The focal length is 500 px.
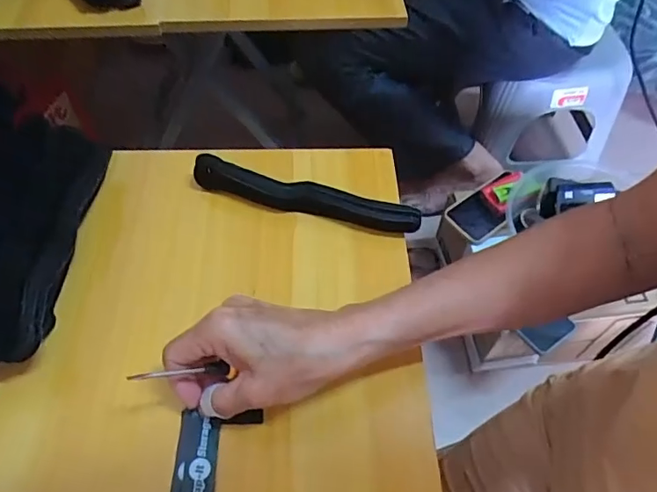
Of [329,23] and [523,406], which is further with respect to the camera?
[329,23]

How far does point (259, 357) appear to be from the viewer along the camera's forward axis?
290 mm

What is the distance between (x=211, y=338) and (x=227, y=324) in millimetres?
12

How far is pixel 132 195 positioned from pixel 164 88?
70.1 centimetres

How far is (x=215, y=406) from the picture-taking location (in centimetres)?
30.7

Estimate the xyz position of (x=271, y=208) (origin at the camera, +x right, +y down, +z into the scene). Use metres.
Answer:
(-0.050, -0.033, 0.435)

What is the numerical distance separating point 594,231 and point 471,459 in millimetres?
230

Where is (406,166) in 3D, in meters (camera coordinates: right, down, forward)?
(0.152, -0.154, 0.966)

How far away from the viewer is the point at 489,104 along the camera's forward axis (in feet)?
2.970

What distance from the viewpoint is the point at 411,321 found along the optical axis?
0.988ft

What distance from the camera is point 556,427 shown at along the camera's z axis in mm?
393

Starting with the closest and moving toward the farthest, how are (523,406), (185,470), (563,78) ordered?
(185,470), (523,406), (563,78)

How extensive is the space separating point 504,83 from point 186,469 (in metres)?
0.803

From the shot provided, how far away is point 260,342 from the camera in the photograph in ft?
0.954

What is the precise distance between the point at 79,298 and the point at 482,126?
2.518 ft

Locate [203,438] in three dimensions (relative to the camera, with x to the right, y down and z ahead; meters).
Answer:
(-0.080, 0.124, 0.321)

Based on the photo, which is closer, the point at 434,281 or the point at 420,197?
the point at 434,281

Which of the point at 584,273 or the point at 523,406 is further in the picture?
the point at 523,406

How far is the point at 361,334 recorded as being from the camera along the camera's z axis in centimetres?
29.3

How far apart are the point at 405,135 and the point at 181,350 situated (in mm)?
729

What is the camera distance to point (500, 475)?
1.341 feet

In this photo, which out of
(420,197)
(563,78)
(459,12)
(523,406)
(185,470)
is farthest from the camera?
(420,197)

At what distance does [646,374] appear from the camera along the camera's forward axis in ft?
0.896
